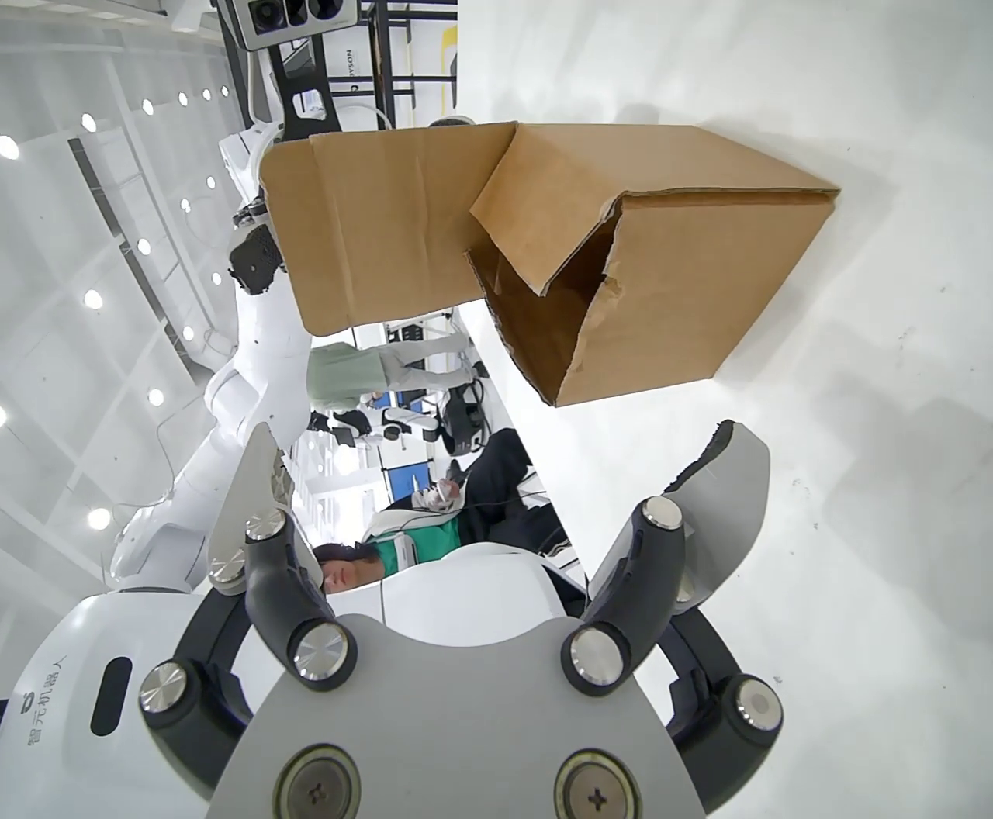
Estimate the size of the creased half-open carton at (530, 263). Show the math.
Actual size ≈ 18.9 cm
Edges: (286, 260), (792, 268)
Size in the image = √((792 − 286)² + (268 − 260)²) = 506 px
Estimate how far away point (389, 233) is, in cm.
15.4
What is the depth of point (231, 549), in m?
0.086
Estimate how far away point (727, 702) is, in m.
0.061
